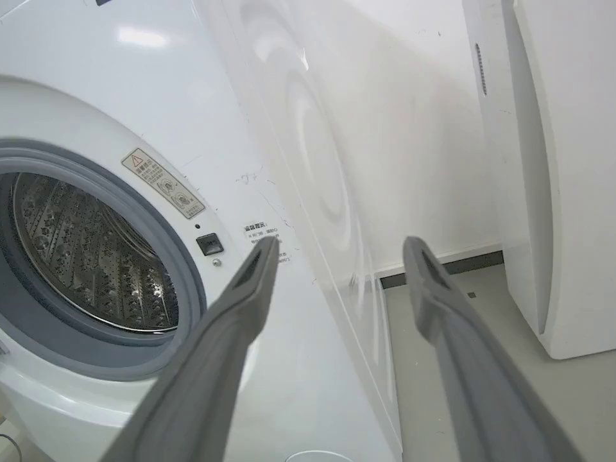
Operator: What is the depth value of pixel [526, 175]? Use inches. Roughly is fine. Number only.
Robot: 17
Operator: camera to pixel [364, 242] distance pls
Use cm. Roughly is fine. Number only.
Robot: 77
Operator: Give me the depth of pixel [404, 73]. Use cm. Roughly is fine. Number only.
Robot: 67
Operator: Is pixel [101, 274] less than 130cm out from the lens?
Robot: yes
